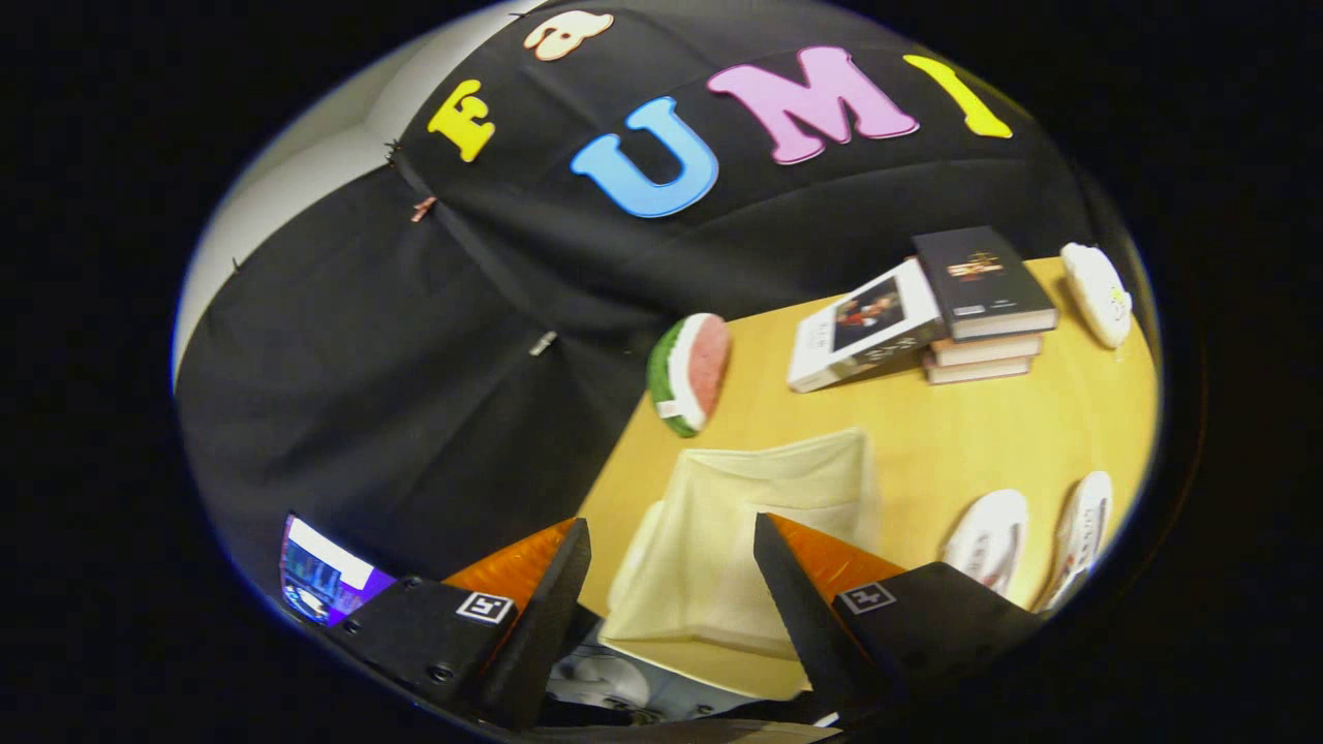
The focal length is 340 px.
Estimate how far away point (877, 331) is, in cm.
39.9
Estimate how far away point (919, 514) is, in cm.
27.6
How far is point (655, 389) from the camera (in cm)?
60.3
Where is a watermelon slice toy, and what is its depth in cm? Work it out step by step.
Position in the image: (690, 372)
Opposite edges: (648, 363), (721, 381)
Size in the image = √((721 − 648)² + (381 − 363)²) = 75 px
Real size ≈ 13.7 cm
Distance = focal length × real size ÷ size in the image = 340 × 13.7 ÷ 75 = 62.1 cm
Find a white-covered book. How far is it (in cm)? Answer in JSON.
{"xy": [863, 326], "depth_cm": 43.4}
